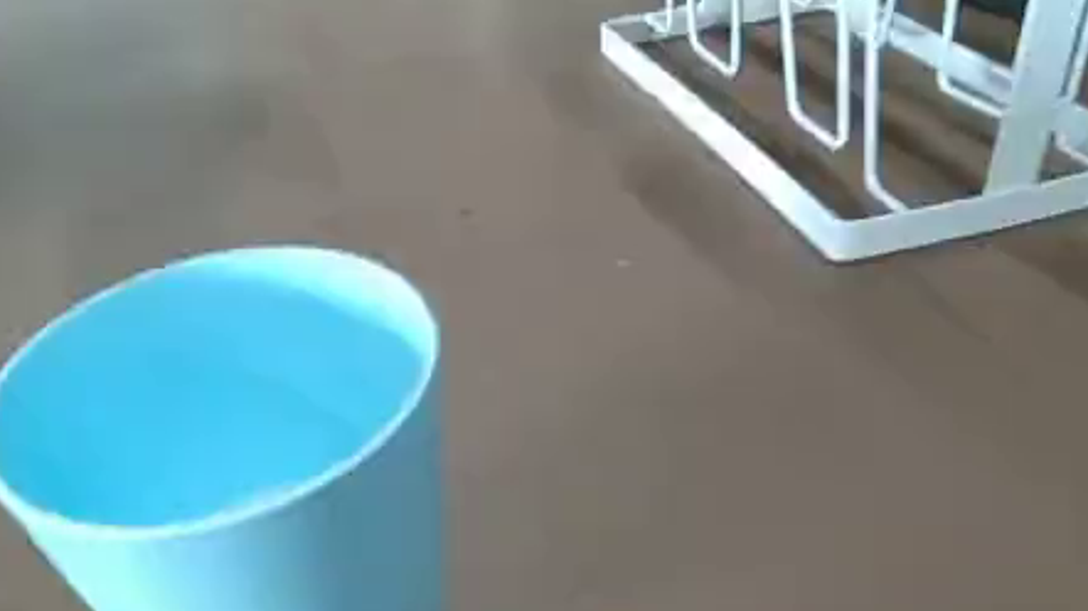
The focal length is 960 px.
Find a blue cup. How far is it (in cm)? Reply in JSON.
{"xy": [210, 442], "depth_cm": 19.9}
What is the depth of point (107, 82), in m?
0.507
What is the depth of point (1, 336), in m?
0.325
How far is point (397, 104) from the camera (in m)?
0.452
